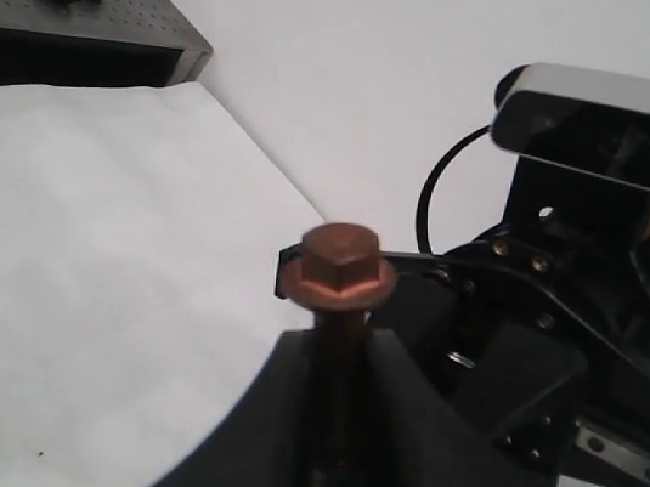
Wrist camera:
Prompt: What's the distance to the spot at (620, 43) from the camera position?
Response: The z-distance from the camera to the spot at (620, 43) is 25.9 inches.

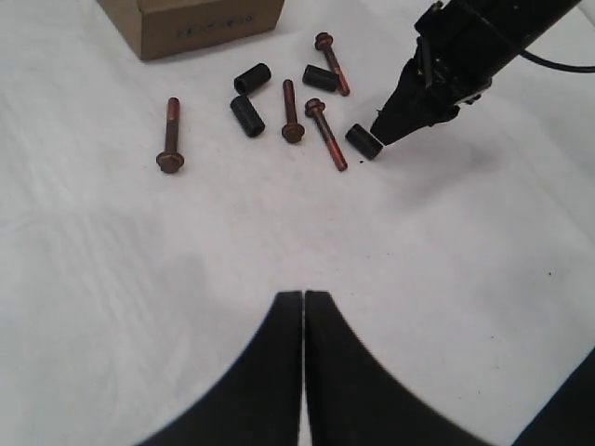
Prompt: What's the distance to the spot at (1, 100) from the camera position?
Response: The z-distance from the camera to the spot at (1, 100) is 13.9 inches.

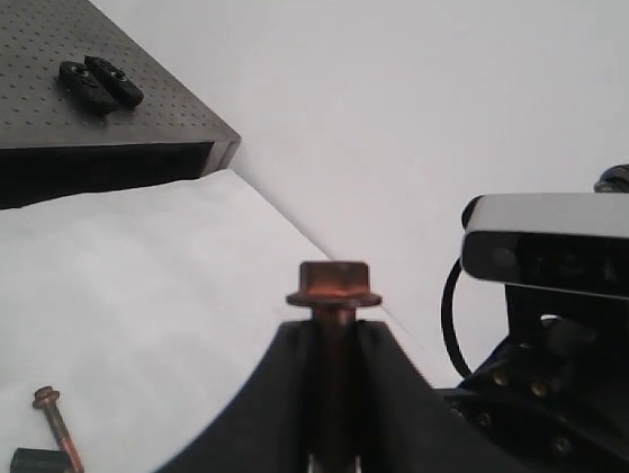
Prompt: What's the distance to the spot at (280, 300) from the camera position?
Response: The z-distance from the camera to the spot at (280, 300) is 28.7 inches.

